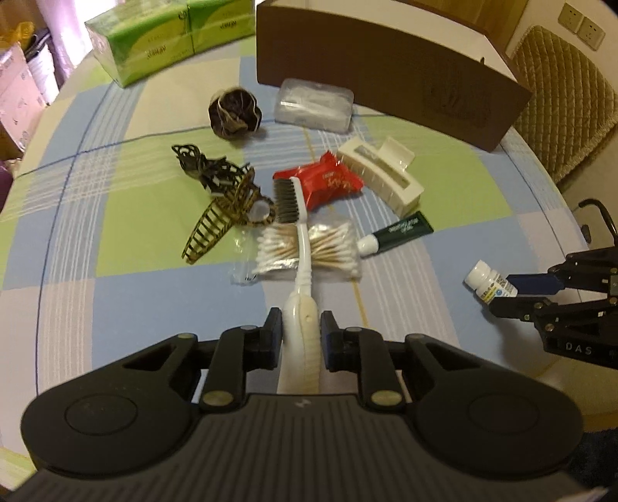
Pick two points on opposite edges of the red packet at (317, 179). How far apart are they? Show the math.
True size: about 3.8 cm
Edge pixels: (311, 163), (327, 203)
Size in the image = sqrt((327 - 311)^2 + (203 - 163)^2) = 43 px
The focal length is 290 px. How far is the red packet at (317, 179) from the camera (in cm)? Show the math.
Distance from the camera = focal length * true size / size in the image = 290 * 3.8 / 43 = 25.6 cm
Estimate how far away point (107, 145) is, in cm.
27.3
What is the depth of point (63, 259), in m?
0.203
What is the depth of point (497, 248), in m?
0.249
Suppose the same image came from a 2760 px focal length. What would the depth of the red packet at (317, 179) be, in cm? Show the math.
Distance from the camera = focal length * true size / size in the image = 2760 * 3.8 / 43 = 243.9 cm
